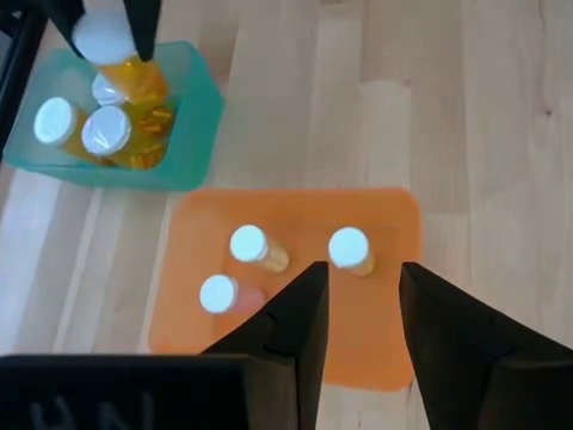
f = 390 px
Edge to edge, the bottle located at (254, 250) spans 22 mm.
A gripper closing on the white cap located at (105, 133) needs an opening of about 46 mm.
Between the bottle located at (254, 250) and the white cap located at (105, 133), the distance is 187 mm.
